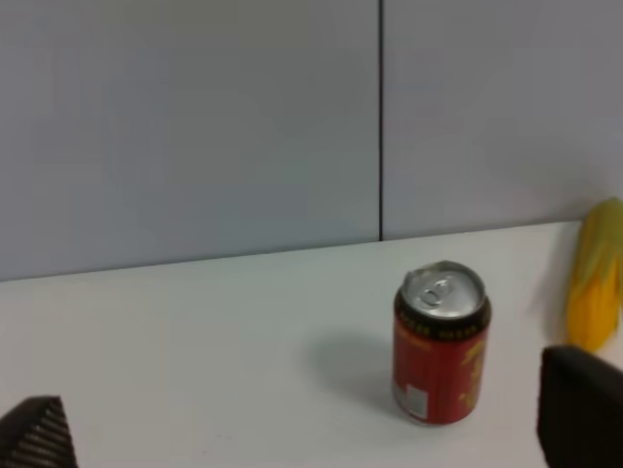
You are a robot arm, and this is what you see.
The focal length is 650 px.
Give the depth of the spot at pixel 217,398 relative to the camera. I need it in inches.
19.2 in
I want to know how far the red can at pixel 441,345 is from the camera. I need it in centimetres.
40.2 cm
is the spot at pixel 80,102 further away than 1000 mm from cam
No
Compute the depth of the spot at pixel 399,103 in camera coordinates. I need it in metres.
0.546 m
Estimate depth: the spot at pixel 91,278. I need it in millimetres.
599 mm
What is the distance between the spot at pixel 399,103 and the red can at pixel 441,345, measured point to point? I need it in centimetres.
23.0 cm
